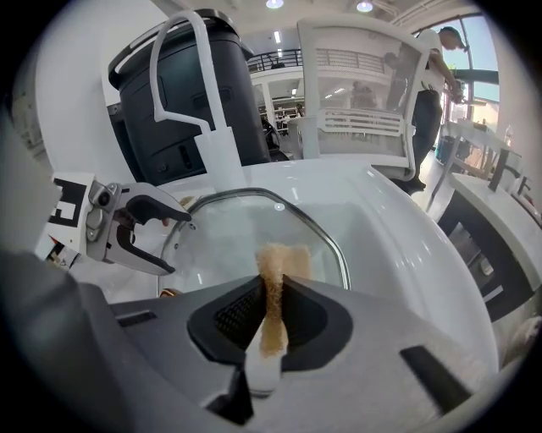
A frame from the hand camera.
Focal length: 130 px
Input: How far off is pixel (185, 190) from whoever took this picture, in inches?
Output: ~10.5 in.
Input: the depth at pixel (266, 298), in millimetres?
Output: ~101 mm.
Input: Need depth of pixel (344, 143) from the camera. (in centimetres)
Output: ~39.4 cm.
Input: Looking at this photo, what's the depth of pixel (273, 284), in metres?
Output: ~0.097 m.
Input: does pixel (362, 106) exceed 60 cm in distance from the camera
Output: No.
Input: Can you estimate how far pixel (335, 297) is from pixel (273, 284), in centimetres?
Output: ~5.2 cm.
